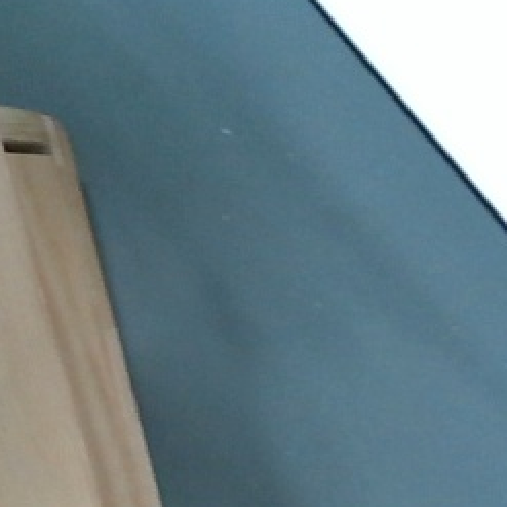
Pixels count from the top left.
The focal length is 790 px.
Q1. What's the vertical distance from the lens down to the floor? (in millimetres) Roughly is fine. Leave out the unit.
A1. 348

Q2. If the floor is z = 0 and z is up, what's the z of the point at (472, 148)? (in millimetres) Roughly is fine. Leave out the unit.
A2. 0

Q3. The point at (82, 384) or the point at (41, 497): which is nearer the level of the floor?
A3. point at (82, 384)

